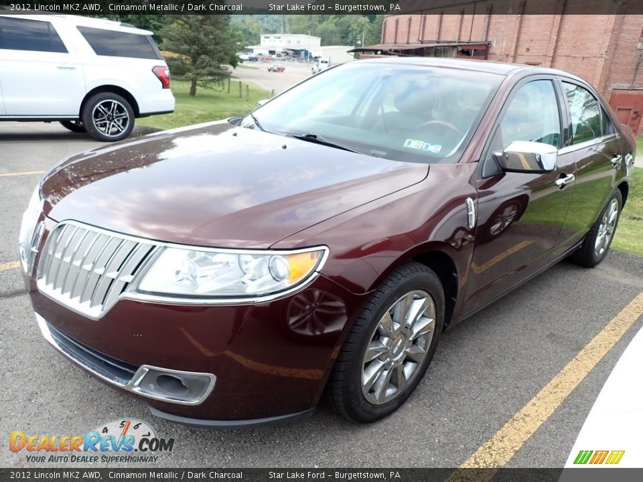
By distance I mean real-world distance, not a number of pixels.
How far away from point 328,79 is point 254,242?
221cm

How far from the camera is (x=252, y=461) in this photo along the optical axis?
7.30 feet

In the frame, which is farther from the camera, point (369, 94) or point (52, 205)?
point (369, 94)

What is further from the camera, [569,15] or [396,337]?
[569,15]

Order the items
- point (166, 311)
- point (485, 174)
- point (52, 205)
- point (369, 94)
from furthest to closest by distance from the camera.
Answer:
point (369, 94) → point (485, 174) → point (52, 205) → point (166, 311)

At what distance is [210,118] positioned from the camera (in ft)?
51.0

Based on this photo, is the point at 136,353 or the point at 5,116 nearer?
the point at 136,353

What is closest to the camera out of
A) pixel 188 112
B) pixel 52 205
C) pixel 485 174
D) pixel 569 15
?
pixel 52 205

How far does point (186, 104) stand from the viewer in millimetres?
24562

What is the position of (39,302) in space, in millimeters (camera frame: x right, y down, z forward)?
(-1235, 272, 2293)

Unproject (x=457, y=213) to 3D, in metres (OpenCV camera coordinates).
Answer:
(0.67, -0.13, 2.57)

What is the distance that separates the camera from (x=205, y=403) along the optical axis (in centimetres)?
199

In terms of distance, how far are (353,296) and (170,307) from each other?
0.70m

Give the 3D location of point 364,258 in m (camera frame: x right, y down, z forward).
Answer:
(0.18, 0.07, 2.12)

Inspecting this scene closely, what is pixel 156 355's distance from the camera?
76.2 inches

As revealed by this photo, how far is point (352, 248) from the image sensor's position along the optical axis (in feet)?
6.87

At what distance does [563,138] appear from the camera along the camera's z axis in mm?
3590

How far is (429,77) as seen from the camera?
334cm

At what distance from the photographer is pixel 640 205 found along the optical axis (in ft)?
31.3

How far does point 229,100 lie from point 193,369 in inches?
1165

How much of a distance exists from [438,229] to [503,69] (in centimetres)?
149

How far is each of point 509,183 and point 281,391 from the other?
1.73 metres

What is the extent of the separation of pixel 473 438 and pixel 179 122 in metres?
12.9
